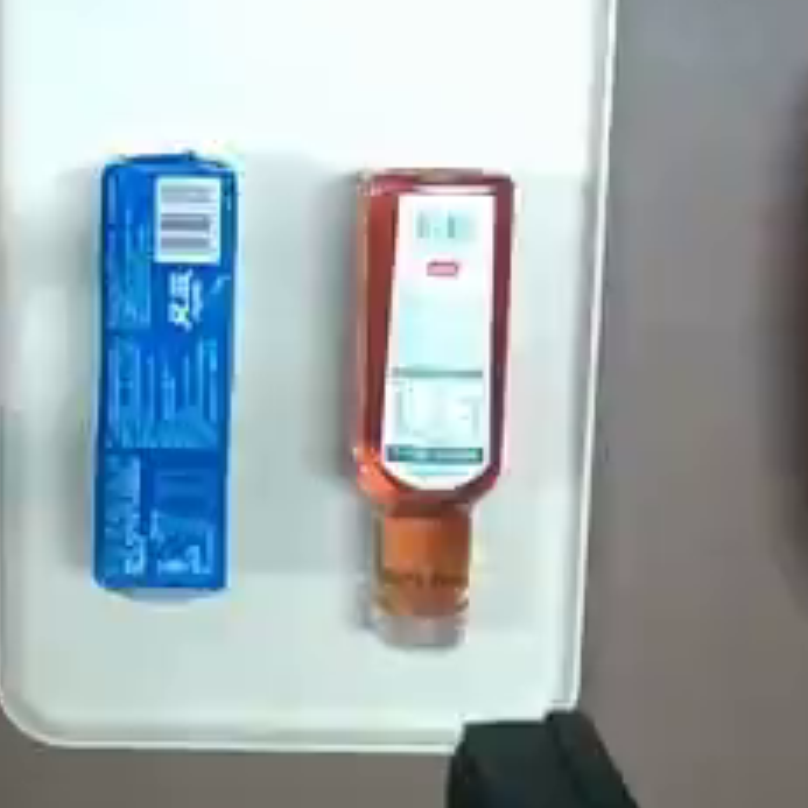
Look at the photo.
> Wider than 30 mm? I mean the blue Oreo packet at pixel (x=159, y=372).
yep
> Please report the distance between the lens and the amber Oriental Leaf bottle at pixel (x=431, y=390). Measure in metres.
0.538 m
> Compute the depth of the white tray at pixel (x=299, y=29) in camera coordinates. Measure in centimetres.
57.7 cm
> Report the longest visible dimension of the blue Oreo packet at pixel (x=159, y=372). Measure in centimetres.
17.8 cm
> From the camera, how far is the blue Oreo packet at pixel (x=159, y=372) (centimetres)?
54.3 cm
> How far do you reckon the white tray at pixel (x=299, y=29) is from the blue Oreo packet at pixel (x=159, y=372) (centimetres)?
15.9 cm
